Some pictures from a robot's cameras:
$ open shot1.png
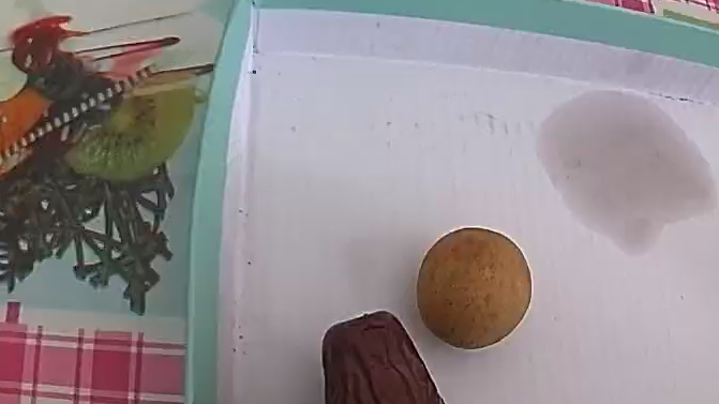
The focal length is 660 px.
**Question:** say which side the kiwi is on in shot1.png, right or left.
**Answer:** left

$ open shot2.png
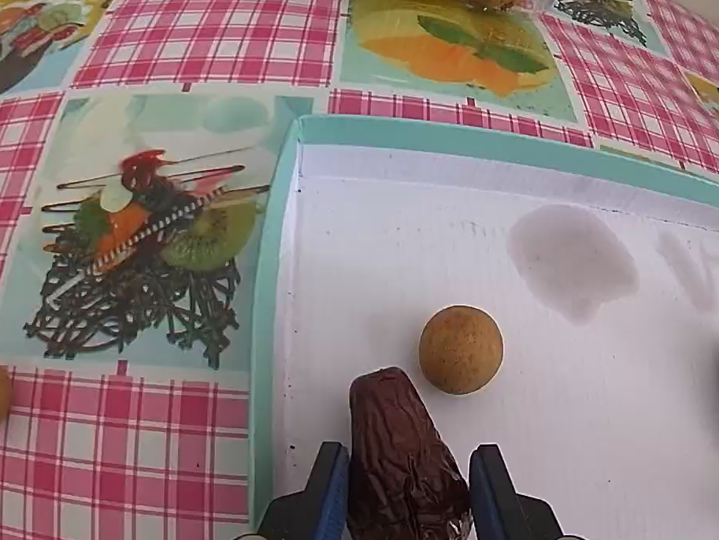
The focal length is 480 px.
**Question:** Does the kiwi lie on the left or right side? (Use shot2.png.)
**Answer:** left

